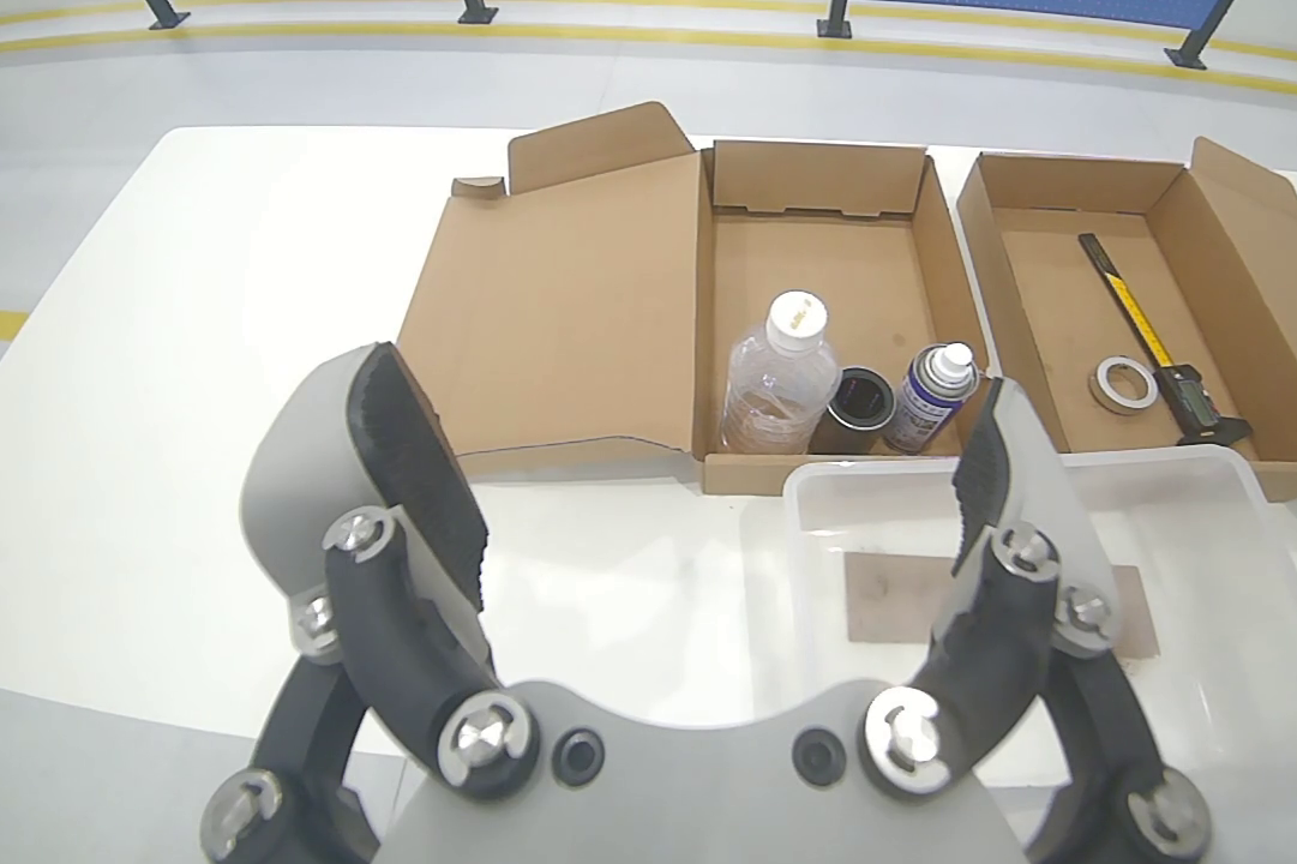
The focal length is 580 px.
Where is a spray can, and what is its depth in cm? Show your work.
Pixel: (942, 377)
Edge pixels: (906, 376), (952, 415)
Size in the image = √((952 - 906)² + (415 - 376)²) = 60 px
Physical size ≈ 4.0 cm
Depth = focal length · physical size / size in the image = 580 · 4.0 / 60 = 38.7 cm
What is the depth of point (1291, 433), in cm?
41.8
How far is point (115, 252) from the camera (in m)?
0.567
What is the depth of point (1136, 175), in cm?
55.0
